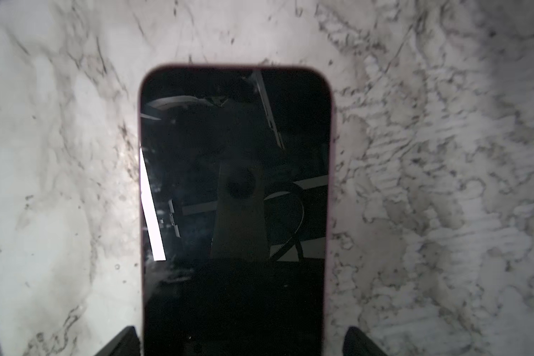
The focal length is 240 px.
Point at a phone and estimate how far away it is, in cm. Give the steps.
Pixel: (235, 126)
Edge pixels: (143, 246), (326, 245)
Span in pixels = √((326 − 143)² + (246 − 245)²) = 183 px
True span ≈ 7.6 cm
Depth = focal length × true span ÷ span in pixels = 240 × 7.6 ÷ 183 = 10.0 cm
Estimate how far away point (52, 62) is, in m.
0.094
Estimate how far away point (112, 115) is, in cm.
9.6
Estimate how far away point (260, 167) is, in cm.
9.8
